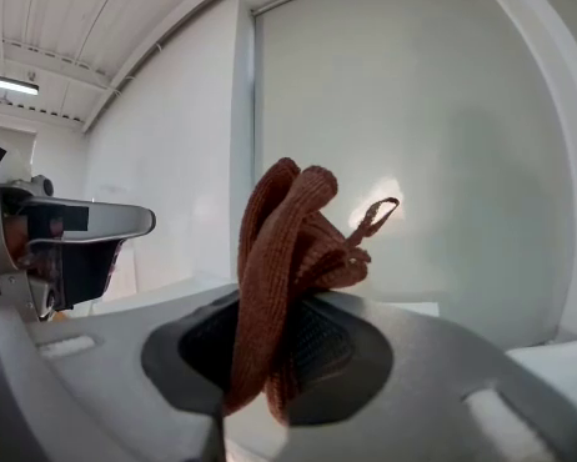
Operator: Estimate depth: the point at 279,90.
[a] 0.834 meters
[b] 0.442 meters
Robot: a
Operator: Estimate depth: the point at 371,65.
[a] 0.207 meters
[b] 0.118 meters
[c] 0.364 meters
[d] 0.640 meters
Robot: d
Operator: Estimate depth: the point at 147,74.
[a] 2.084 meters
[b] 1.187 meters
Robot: b
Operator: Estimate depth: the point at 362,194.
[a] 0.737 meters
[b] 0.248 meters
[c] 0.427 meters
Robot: a
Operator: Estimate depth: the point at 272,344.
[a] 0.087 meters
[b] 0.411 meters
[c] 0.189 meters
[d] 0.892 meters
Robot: a
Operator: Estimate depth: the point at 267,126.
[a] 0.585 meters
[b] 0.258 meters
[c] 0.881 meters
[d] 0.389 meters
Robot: c
